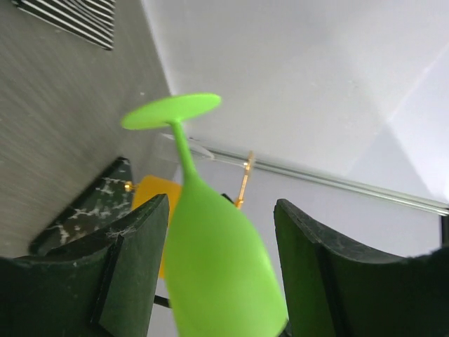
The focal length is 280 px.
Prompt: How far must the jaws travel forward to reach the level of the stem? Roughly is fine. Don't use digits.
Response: Five centimetres

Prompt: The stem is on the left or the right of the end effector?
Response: Left

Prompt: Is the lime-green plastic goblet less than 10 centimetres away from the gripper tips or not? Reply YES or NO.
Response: YES

